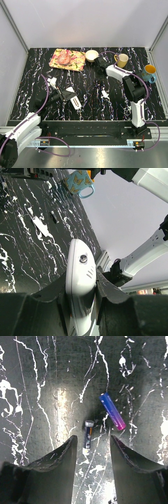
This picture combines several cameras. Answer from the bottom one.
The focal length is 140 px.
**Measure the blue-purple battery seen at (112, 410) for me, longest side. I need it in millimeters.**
44

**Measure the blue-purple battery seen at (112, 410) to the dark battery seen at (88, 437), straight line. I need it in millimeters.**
41

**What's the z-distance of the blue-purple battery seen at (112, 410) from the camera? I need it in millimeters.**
144

